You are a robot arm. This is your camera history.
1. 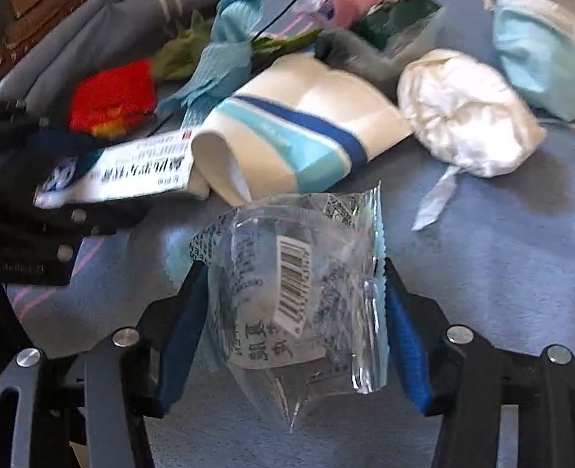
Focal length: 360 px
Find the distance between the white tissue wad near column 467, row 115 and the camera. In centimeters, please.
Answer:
It's about 13.7 cm away.
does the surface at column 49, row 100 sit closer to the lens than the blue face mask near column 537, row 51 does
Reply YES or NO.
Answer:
NO
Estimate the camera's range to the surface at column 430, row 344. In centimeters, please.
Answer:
I'd estimate 7.5 cm.
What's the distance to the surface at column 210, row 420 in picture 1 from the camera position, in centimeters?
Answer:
Somewhere near 13.4 cm.
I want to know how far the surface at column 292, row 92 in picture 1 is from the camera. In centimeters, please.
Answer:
17.4 cm, roughly.
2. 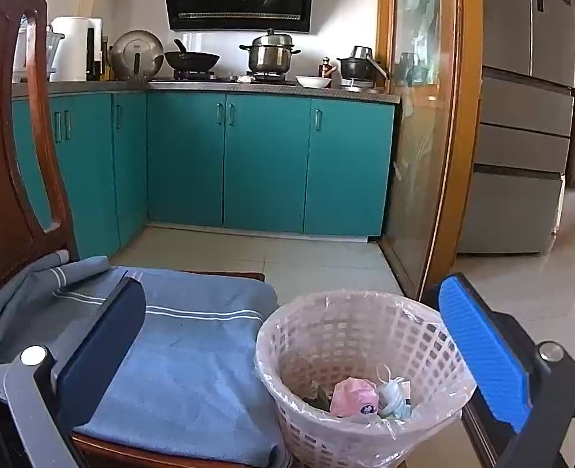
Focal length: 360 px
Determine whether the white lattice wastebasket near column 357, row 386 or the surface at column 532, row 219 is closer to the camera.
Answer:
The white lattice wastebasket near column 357, row 386 is nearer the lens.
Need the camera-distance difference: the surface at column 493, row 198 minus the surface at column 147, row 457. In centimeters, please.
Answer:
It's 132.4 cm farther away.
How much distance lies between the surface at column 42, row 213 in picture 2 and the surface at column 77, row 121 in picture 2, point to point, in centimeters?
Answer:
I'd say 35.4 cm.
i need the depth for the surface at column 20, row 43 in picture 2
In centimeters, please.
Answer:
It's about 73.5 cm away.
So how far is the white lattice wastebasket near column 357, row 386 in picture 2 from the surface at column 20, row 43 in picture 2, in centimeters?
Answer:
About 122.3 cm.
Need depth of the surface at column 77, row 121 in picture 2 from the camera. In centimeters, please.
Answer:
Looks like 106.0 cm.
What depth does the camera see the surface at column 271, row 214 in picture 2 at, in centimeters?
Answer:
Somewhere near 187.5 cm.
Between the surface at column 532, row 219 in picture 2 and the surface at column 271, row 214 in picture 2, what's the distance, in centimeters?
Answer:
Looks like 148.7 cm.
